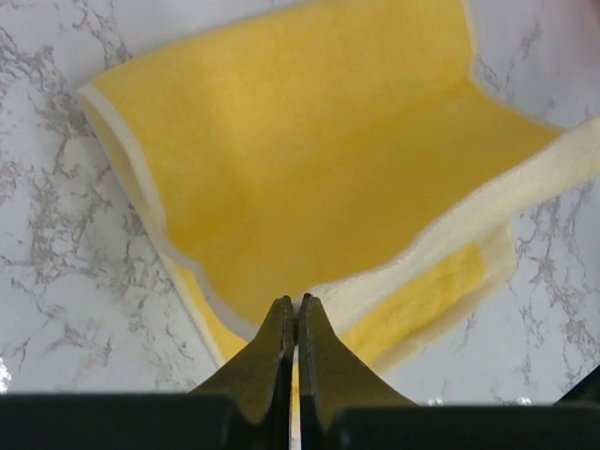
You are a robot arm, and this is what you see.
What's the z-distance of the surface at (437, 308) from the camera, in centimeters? That's 34.3 cm.
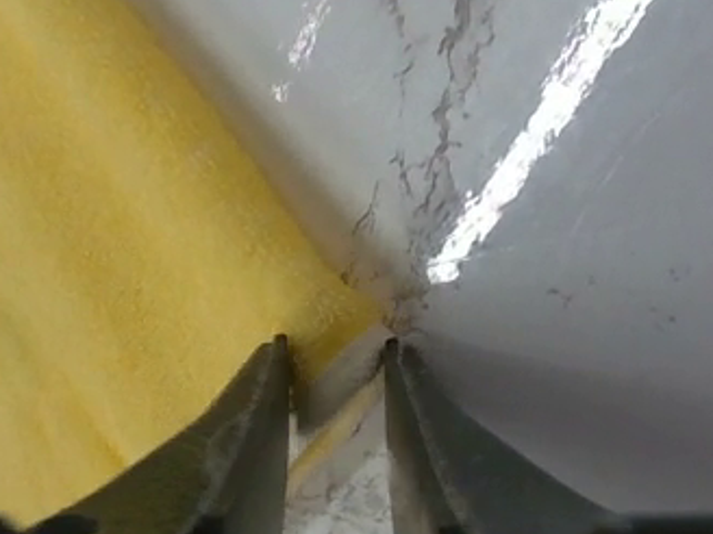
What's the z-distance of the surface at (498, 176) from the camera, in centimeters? That's 13.4 cm.
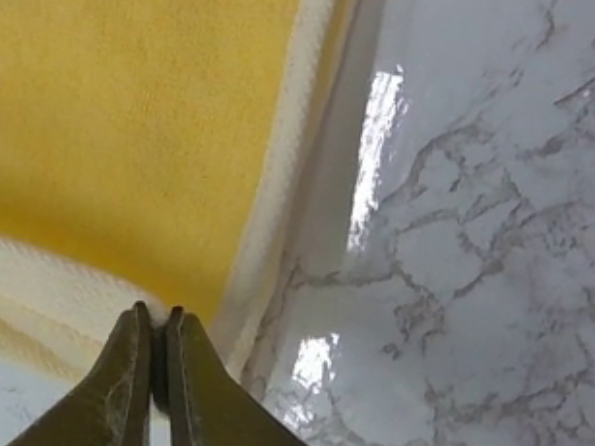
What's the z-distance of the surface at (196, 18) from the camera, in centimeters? That's 17.5 cm.
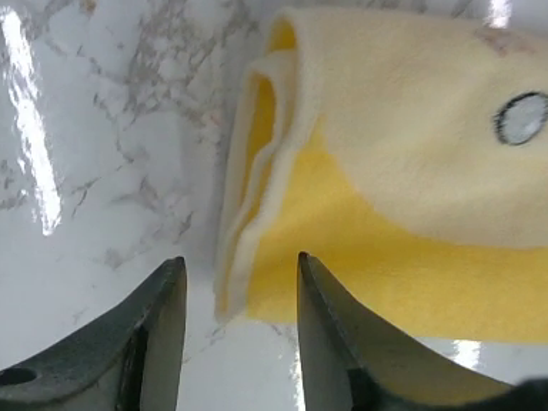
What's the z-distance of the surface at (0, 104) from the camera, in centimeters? That's 17.7 cm.
